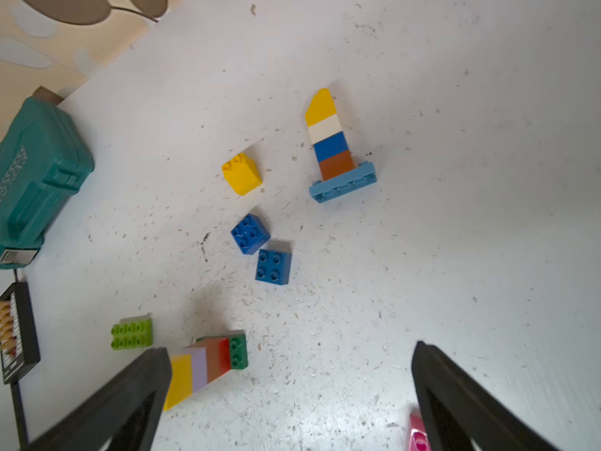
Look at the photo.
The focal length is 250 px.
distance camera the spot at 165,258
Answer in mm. 345 millimeters
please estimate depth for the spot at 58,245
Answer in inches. 17.0 inches
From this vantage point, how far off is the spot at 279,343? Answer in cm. 27.5 centimeters
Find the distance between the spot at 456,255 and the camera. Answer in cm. 23.5 centimeters
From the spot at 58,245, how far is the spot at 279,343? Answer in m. 0.455 meters
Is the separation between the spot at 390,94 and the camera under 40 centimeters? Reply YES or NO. YES
